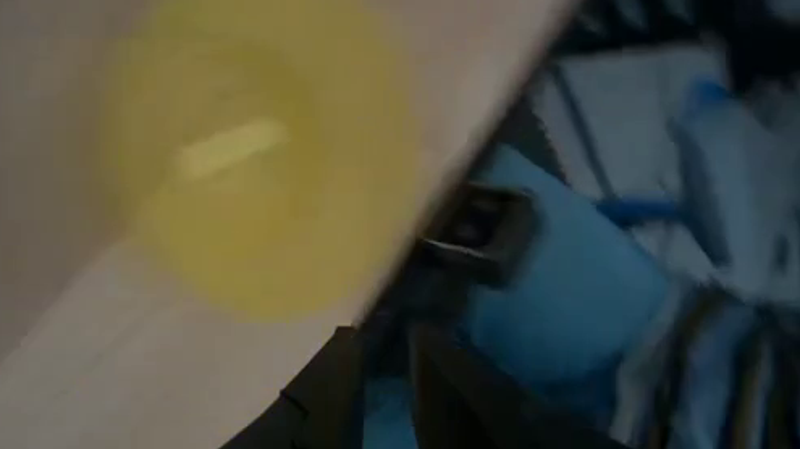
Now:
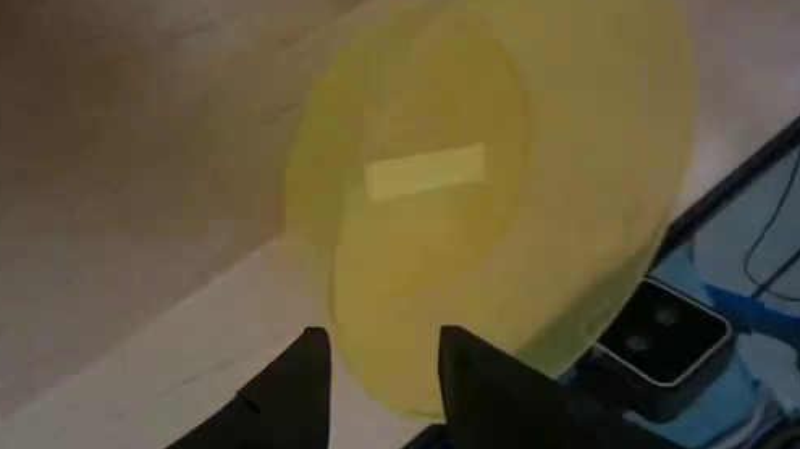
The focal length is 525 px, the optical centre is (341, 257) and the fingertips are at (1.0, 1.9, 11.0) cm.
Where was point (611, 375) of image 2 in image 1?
[456, 265]
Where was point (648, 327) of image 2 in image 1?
[469, 216]
